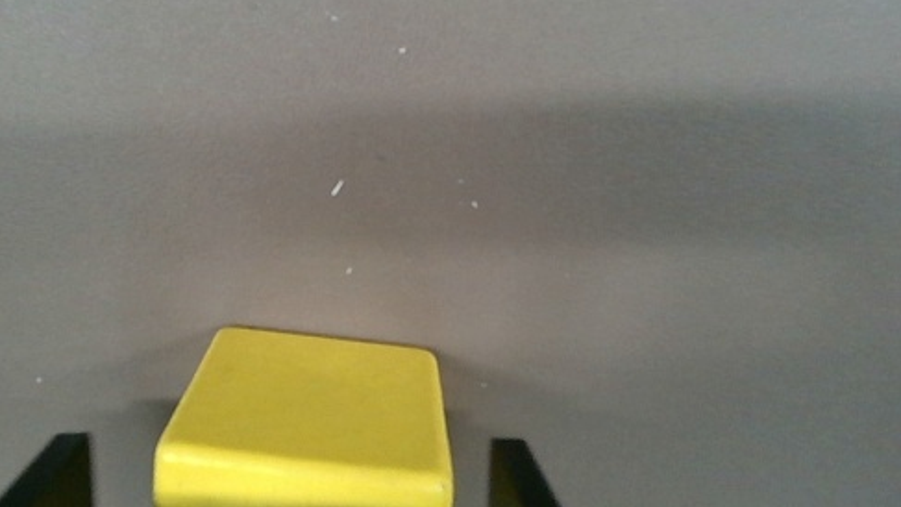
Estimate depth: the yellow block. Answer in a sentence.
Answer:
The yellow block sits about 11.8 centimeters away.
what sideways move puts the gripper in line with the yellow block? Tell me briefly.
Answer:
Something like 0.4 centimeters right.
